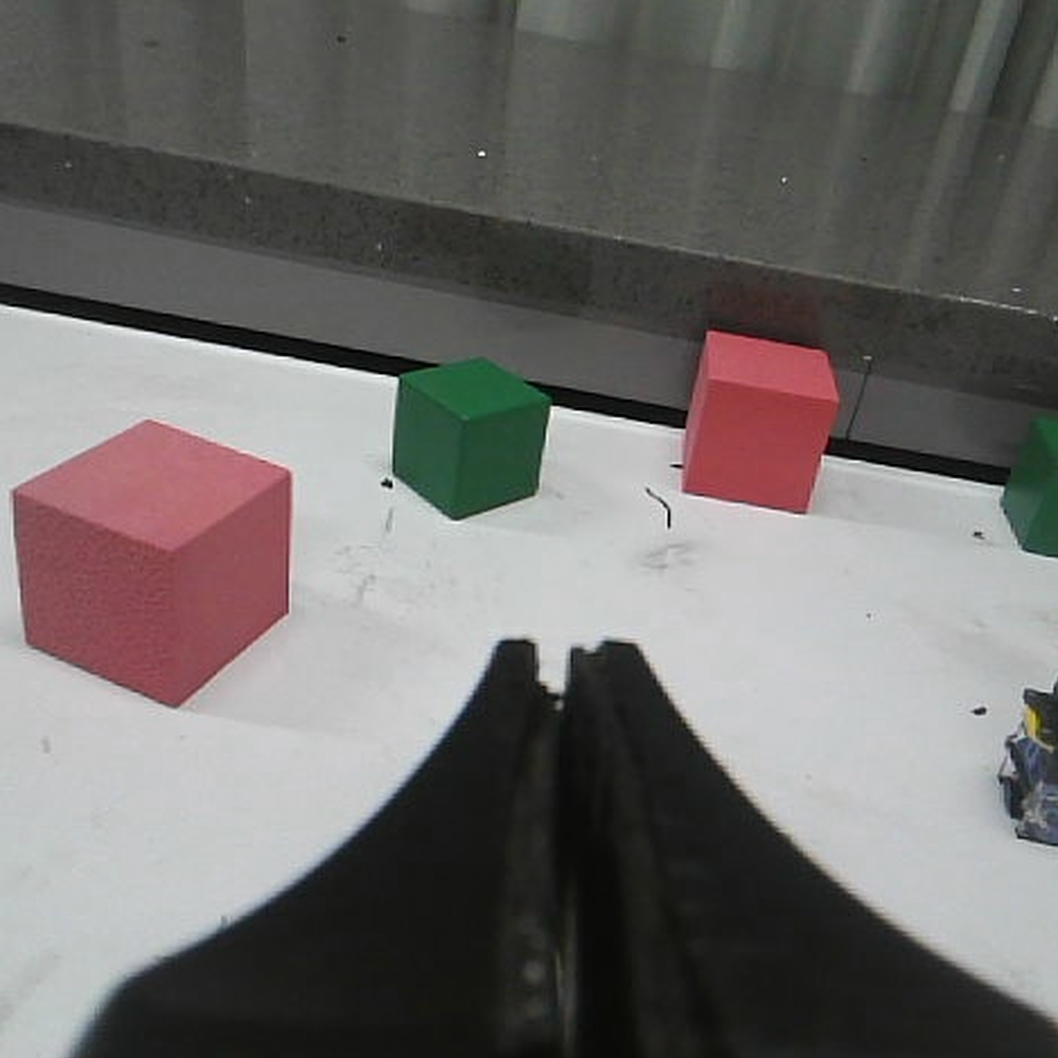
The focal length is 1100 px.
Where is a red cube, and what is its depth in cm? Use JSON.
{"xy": [154, 540], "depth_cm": 32.1}
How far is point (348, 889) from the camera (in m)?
0.07
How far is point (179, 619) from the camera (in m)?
0.33
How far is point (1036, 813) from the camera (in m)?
0.35
